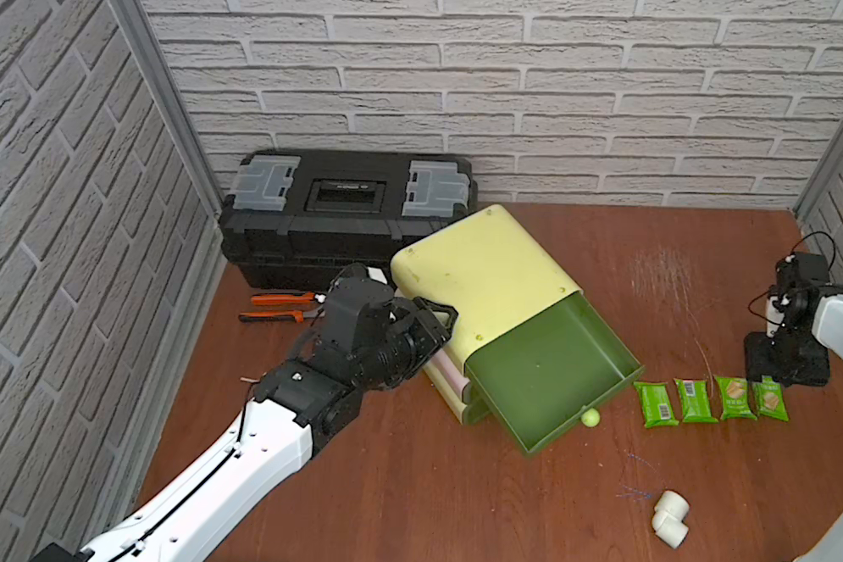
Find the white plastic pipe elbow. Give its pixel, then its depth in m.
(671, 510), 0.836 m
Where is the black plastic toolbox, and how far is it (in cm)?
(288, 219), 97.2 cm
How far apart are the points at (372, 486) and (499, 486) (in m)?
0.183
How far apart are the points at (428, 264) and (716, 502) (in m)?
0.532
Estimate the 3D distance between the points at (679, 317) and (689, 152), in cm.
32.3
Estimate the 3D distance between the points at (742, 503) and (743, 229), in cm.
57.1
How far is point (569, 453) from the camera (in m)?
0.916
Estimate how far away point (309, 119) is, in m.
1.111
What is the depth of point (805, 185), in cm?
121.9
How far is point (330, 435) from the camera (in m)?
0.587
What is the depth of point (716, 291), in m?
1.112
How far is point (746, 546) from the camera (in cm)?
83.9
